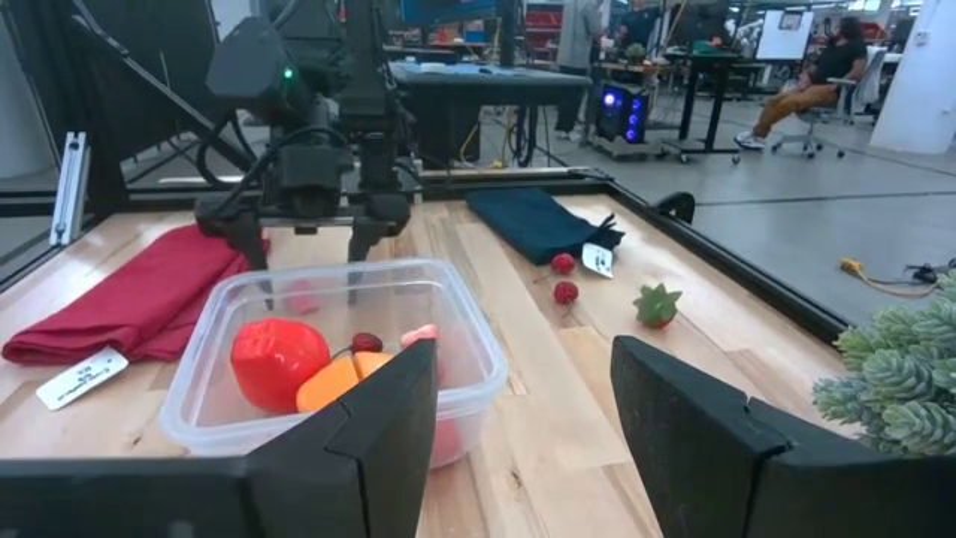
Q: Side offset from my fingertips to the small red ball at (565, 290)? Reply in plain English.
A: Measured sideways from the fingers, the position of the small red ball at (565, 290) is 7.0 cm to the right.
Q: From where this photo was taken, how far away is the small red ball at (565, 290)? Reply in plain English.
A: The distance from the camera to the small red ball at (565, 290) is 46.1 cm.
Q: How far from the tips of my gripper is the red tomato at (280, 348)? Reply in plain English.
A: Right now, the red tomato at (280, 348) is 23.1 cm from the gripper tips.
